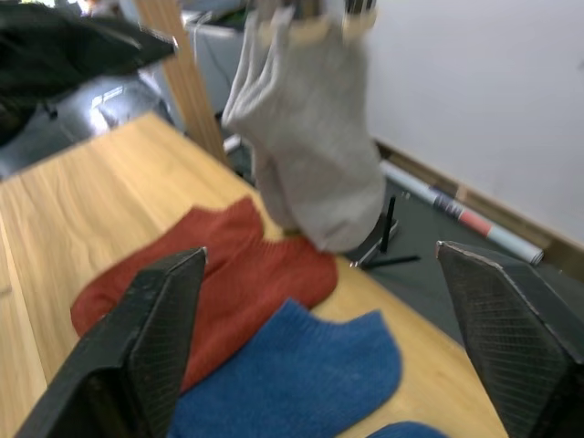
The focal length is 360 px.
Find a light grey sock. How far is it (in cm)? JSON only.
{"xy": [303, 109], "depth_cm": 22.9}
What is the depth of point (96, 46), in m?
0.13
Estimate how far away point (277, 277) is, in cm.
28.0
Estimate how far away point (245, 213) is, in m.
0.34
